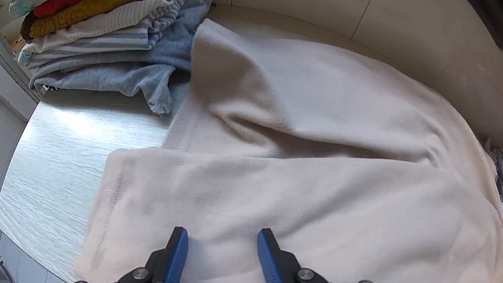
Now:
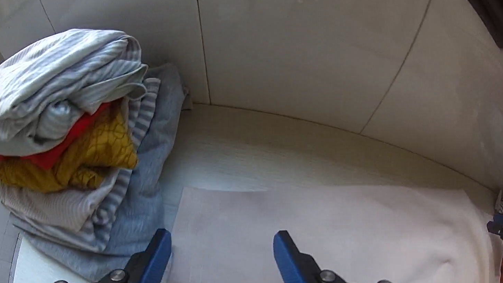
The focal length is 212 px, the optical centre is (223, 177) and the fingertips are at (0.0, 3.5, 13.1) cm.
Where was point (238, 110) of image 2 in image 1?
[252, 8]
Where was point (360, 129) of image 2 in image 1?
[350, 34]
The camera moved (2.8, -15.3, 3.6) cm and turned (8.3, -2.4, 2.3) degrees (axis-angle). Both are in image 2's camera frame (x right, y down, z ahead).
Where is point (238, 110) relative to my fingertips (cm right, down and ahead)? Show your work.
Same point in image 1: (252, 8)
Lens distortion: too large to triangulate
Estimated depth ≈ 23.7 cm
Right of the camera ≈ 1.7 cm
Down from the camera ≈ -7.7 cm
Offset = (right, down, depth) - fingertips = (1.7, -7.7, 23.7) - (0.0, 3.5, 13.1) = (1.7, -11.2, 10.6) cm
Would the fingertips close on that exact spot? no
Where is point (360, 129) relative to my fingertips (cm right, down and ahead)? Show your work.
Same point in image 1: (350, 34)
Lens distortion: too large to triangulate
Estimated depth ≈ 21.1 cm
Right of the camera ≈ 16.4 cm
Down from the camera ≈ -5.7 cm
Offset = (right, down, depth) - fingertips = (16.4, -5.7, 21.1) - (0.0, 3.5, 13.1) = (16.4, -9.2, 8.0) cm
Would the fingertips close on that exact spot? no
